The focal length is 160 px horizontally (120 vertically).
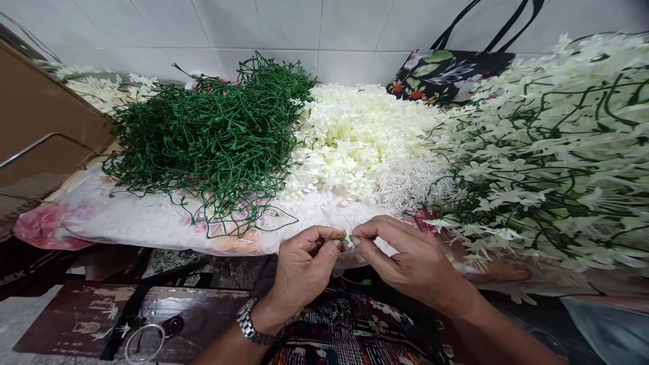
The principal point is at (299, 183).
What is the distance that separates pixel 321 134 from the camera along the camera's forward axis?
0.285 metres

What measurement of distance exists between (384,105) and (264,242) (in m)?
0.375

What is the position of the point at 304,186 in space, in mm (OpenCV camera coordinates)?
(8, 7, 268)

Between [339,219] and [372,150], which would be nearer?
[339,219]

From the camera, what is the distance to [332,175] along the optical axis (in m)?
0.259

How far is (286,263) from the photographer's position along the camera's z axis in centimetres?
15.6

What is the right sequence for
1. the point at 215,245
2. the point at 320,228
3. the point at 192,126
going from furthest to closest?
the point at 192,126 → the point at 215,245 → the point at 320,228

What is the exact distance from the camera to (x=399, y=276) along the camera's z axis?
139 millimetres

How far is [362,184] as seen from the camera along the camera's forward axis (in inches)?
10.14

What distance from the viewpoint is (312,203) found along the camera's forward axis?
26.6 centimetres

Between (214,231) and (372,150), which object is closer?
(214,231)

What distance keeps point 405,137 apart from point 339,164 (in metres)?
0.179

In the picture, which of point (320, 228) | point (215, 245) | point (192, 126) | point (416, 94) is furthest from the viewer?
point (416, 94)

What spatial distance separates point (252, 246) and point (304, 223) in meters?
0.085

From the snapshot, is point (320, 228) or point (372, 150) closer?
point (320, 228)

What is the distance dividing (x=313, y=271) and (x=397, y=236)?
8.6 centimetres

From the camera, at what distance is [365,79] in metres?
0.507

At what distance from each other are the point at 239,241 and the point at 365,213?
0.199m

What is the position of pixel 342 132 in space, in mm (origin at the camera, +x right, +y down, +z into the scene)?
(78, -123, 292)

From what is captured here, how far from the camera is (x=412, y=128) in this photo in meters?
0.326

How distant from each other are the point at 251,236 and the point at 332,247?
123 mm

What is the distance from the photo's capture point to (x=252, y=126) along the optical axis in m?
0.250

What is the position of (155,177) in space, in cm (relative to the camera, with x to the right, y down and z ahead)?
(-26.2, -1.5, 29.3)
